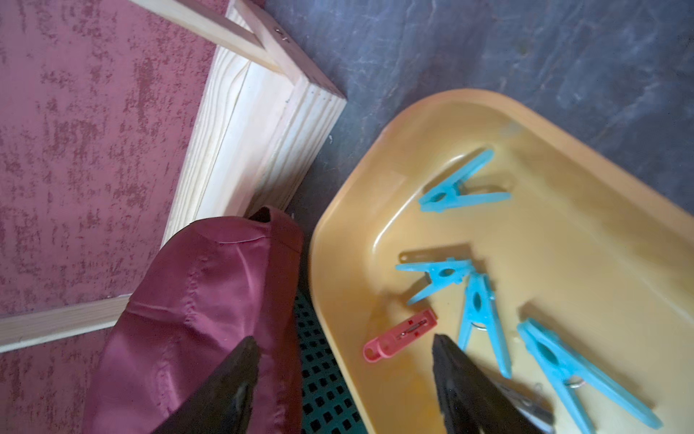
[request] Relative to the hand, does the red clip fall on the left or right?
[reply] right
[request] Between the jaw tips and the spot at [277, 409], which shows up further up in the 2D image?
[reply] the jaw tips
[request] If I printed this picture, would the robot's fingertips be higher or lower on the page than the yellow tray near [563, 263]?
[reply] lower
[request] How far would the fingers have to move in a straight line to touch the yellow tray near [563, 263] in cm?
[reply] 13.0 cm
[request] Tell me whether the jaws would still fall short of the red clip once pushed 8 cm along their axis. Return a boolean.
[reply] false
